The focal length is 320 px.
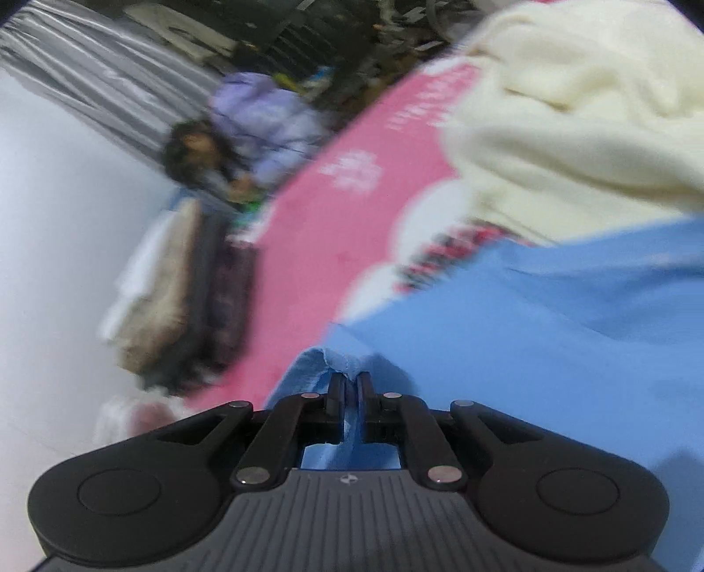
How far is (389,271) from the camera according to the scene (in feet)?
0.941

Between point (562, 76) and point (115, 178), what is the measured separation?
1.854 metres

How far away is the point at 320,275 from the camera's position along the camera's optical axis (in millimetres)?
376

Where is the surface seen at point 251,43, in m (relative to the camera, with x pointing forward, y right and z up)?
(2.114, -0.855, 2.257)

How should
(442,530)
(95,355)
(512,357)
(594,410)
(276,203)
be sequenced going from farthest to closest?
(95,355), (276,203), (512,357), (594,410), (442,530)

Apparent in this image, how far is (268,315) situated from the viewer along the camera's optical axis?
1.412 feet

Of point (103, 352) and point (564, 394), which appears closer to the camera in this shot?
point (564, 394)

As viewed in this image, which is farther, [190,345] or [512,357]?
[190,345]

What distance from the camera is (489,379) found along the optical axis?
0.538ft

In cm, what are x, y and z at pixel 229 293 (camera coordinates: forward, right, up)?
(47.7, -18.4, 1.3)

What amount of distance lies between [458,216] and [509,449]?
0.734 ft

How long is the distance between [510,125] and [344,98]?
275.2 centimetres

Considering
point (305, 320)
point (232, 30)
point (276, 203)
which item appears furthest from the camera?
point (232, 30)

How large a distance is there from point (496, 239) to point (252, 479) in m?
0.215

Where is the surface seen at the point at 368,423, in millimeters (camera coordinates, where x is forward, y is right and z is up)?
(88, 5, -34)

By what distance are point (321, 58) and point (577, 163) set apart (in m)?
2.982

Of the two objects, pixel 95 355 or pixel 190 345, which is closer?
pixel 190 345

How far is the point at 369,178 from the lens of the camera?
39.8 centimetres

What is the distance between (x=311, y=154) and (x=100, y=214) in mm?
1129

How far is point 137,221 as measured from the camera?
1.359 meters

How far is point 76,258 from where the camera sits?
1043mm

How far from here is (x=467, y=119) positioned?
0.814ft

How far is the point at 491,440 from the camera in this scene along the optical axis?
2.59 inches
